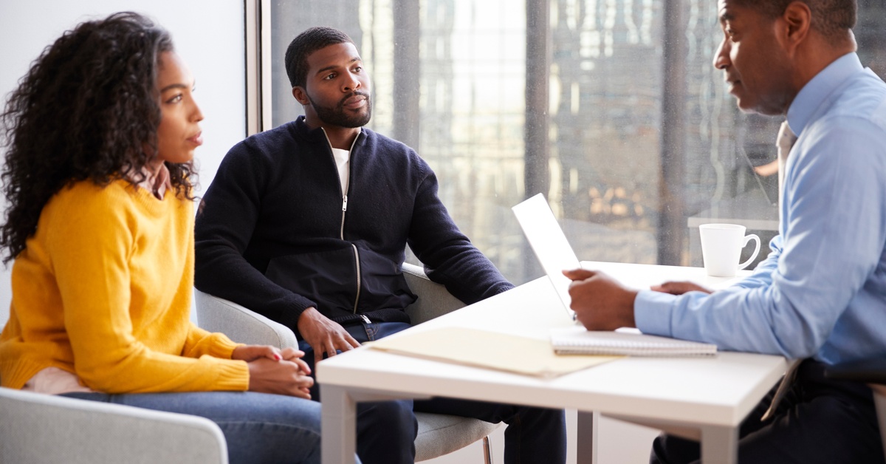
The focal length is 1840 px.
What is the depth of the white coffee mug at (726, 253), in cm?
356.7
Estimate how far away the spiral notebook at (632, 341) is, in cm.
287.7
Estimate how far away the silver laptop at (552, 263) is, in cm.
320.0
